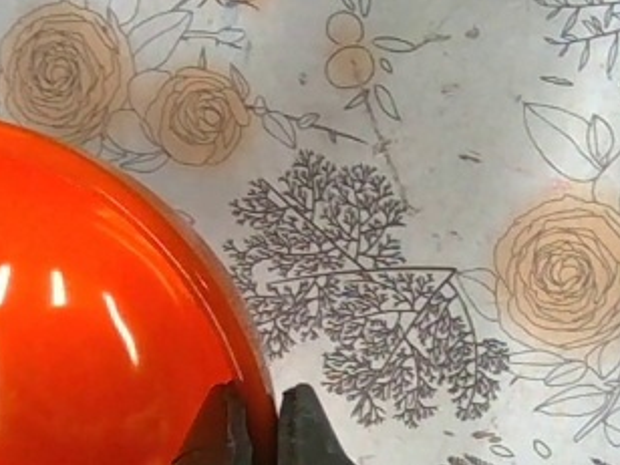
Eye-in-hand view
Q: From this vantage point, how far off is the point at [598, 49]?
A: The depth is 22 centimetres.
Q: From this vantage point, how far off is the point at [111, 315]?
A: The depth is 16 centimetres.
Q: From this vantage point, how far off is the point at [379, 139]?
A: The depth is 23 centimetres.
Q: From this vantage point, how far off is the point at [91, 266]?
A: The depth is 16 centimetres.
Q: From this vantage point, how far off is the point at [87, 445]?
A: The depth is 16 centimetres.
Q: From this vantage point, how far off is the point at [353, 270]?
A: The depth is 23 centimetres.
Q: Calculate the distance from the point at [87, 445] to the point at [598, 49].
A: roughly 16 centimetres
